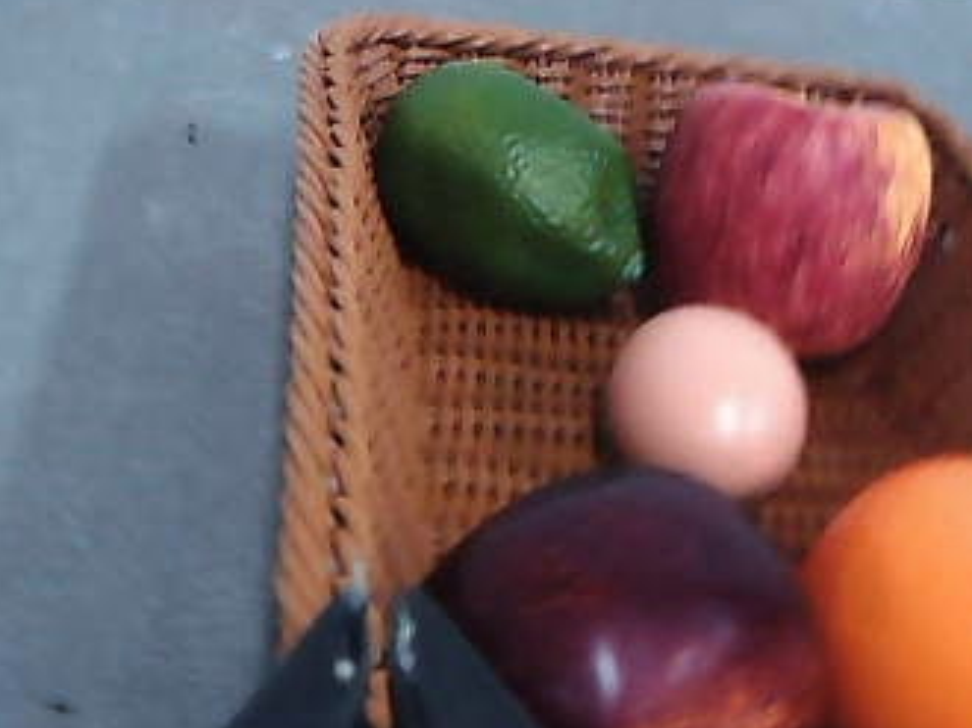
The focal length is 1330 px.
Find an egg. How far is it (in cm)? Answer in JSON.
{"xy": [702, 384], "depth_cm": 29.2}
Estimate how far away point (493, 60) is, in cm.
40.8
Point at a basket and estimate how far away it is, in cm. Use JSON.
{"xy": [434, 402], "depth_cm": 33.7}
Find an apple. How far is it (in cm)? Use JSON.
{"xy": [796, 196], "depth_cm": 33.5}
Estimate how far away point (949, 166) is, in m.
0.386
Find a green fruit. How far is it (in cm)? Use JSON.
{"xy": [508, 193], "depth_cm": 34.9}
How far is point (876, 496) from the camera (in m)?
0.248
